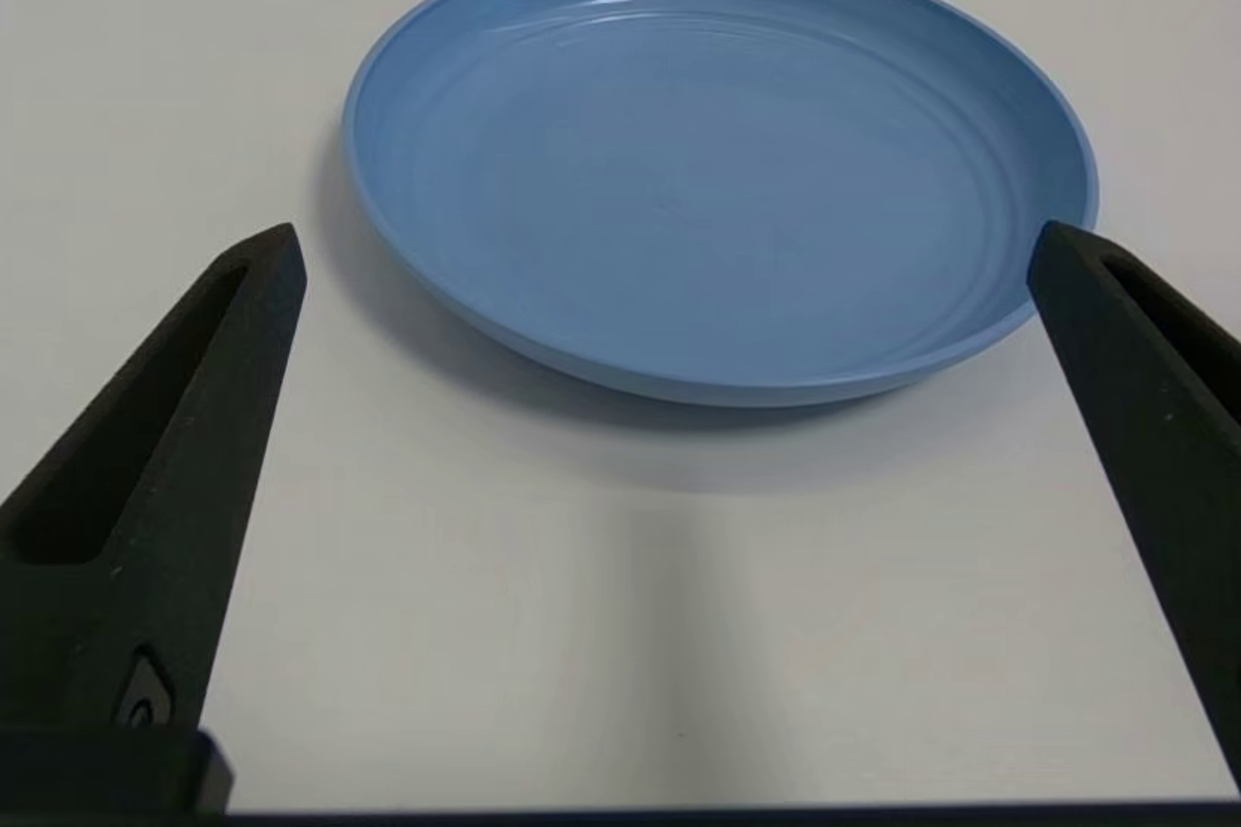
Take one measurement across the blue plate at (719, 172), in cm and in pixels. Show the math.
Real size: about 18.9 cm
Edges: (341, 139), (1096, 211)
Apparent size = sqrt((1096 - 341)^2 + (211 - 139)^2) = 758 px
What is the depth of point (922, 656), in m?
0.183
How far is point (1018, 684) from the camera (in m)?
0.180
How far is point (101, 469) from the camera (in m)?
0.084
